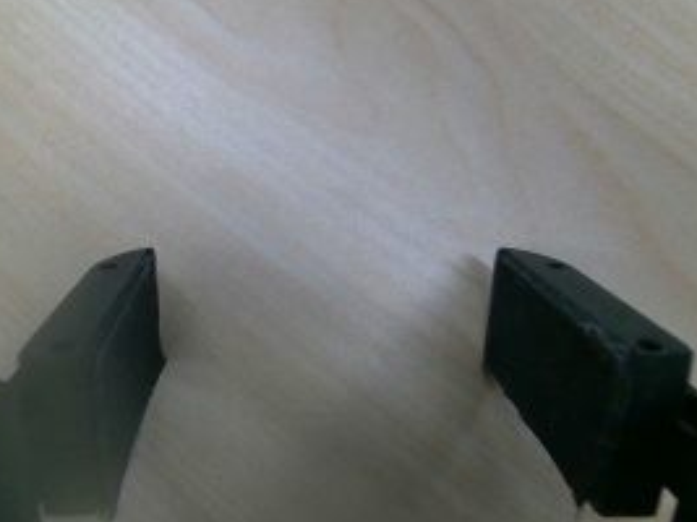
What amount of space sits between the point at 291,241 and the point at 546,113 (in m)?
0.06

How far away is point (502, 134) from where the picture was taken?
11.6 cm

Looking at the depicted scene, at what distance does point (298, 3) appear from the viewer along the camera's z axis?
0.11 metres

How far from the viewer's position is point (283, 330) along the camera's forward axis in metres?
0.11

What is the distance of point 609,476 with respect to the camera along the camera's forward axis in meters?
0.07

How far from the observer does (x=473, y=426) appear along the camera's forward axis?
0.363ft

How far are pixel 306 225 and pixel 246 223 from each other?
1.2cm

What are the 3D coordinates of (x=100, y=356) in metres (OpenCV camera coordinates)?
(-0.029, 0.011, 0.063)

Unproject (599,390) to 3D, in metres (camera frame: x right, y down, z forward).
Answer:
(0.029, 0.015, 0.070)

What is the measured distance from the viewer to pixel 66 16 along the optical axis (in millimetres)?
107

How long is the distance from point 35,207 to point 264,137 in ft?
0.15

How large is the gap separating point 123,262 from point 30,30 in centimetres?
6.1

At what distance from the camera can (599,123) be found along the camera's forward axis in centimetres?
11.8

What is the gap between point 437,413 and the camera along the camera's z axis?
0.361 feet

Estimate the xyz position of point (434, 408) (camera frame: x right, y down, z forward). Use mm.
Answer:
(16, 28, 110)

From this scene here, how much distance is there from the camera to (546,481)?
112 millimetres

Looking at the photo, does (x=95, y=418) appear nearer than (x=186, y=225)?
Yes

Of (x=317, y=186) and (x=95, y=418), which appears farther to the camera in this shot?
(x=317, y=186)

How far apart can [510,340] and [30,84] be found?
0.10 m
